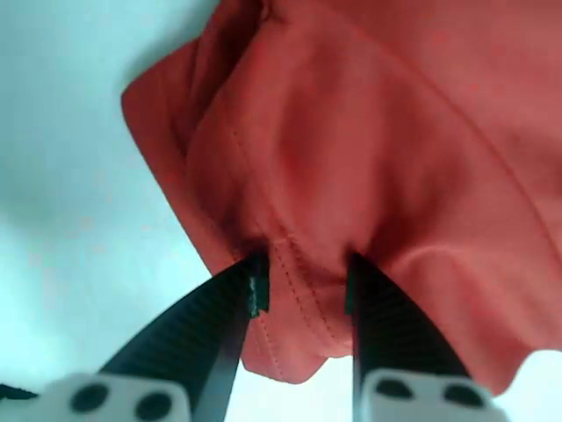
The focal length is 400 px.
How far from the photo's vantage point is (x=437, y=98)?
11.2cm

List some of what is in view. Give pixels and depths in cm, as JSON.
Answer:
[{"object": "red shirt", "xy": [351, 133], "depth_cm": 11.7}]

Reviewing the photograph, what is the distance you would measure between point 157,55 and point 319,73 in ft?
0.148

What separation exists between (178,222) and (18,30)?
7.1 centimetres

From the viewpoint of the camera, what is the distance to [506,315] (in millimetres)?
140

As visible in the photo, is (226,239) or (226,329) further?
(226,239)

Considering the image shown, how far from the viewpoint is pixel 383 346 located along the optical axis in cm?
8.7

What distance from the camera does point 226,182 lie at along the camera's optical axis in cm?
12.2

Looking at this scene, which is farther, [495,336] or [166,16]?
[495,336]

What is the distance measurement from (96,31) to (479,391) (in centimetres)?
12.4

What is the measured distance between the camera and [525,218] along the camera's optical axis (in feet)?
0.405

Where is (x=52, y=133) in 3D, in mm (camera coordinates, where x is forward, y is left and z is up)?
(123, 68, 22)

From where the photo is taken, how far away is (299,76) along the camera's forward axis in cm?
11.0

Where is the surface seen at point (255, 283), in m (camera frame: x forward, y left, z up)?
(0.120, 0.006, -0.024)

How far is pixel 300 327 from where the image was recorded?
0.465 feet

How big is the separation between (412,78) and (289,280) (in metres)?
0.073

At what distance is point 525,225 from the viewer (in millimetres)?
124

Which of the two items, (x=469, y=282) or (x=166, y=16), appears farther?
(x=469, y=282)
